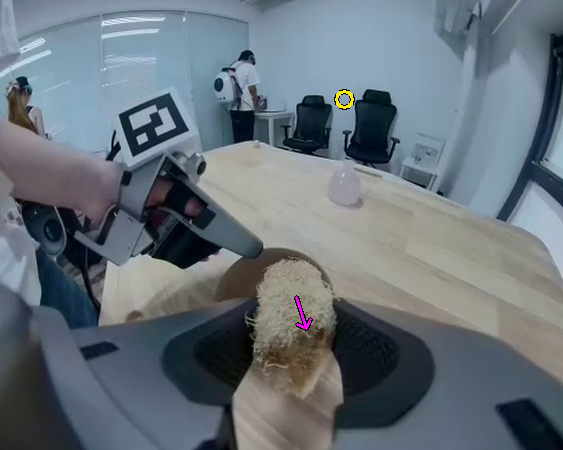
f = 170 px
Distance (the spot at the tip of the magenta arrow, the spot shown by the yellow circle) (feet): 8.8
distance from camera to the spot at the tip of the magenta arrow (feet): 0.2
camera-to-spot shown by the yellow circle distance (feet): 6.3
